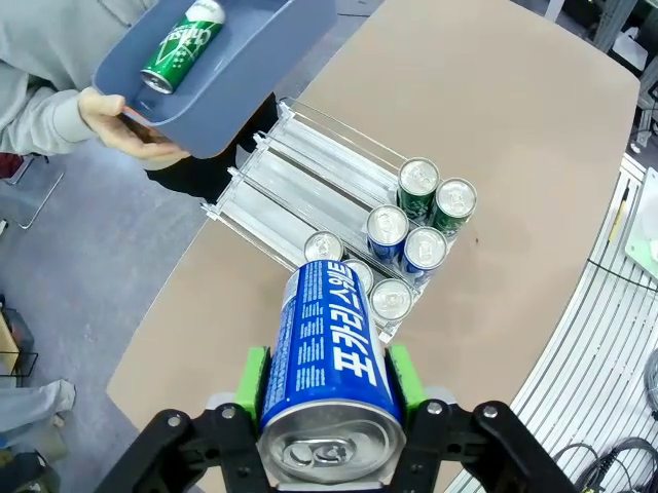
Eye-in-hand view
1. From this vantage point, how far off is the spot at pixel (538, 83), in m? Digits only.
0.594
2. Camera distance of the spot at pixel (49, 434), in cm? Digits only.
150.1
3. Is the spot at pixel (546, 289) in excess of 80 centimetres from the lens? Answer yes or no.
no
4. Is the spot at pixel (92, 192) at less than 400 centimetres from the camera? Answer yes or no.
yes
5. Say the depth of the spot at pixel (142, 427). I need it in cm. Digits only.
58.3
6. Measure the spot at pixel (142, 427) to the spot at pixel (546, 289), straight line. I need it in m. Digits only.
0.760
